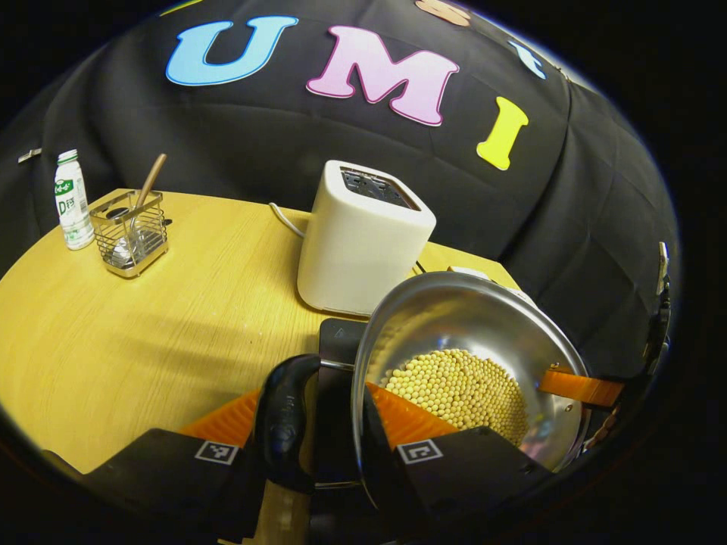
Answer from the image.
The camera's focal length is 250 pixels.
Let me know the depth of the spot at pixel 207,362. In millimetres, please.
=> Roughly 186 millimetres.
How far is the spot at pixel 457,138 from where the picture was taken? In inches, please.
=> Roughly 21.8 inches from the viewpoint.
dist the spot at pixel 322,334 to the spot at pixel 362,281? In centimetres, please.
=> 8.9 centimetres
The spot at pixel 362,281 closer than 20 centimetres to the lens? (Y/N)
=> N
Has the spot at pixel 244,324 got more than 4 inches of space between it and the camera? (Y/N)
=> Y
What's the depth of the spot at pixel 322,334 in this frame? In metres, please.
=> The spot at pixel 322,334 sits about 0.201 metres away.
